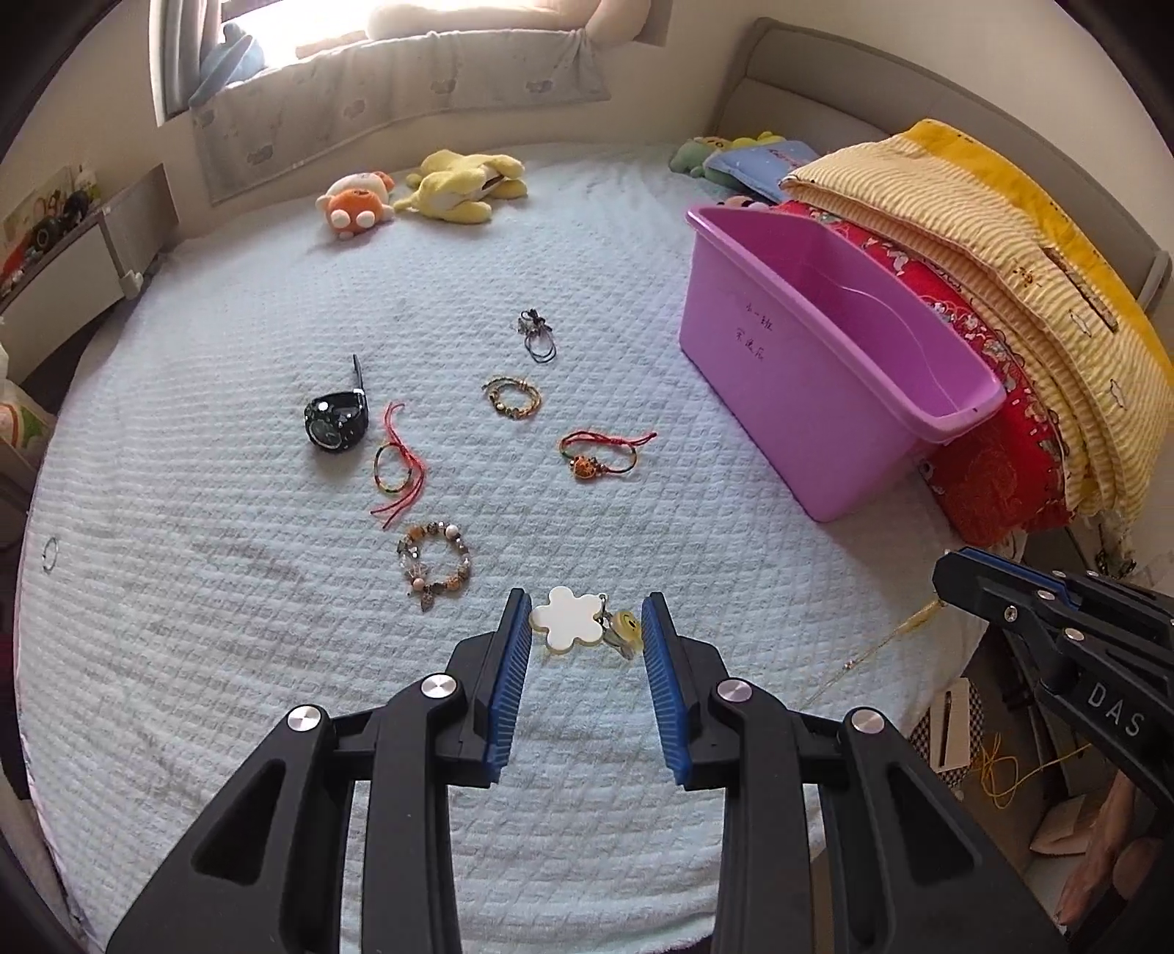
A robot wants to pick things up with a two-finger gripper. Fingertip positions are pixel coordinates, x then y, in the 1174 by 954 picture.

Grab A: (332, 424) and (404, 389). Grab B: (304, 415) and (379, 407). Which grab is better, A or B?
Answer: B

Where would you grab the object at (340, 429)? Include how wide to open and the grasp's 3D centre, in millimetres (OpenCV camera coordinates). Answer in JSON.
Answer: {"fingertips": [[299, 436], [375, 398]], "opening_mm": 90, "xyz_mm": [-256, -76, 406]}

